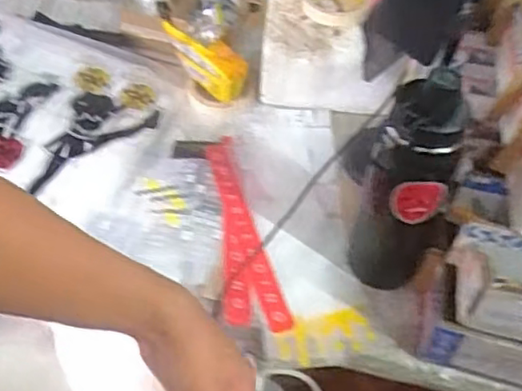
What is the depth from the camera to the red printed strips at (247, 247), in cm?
72.0
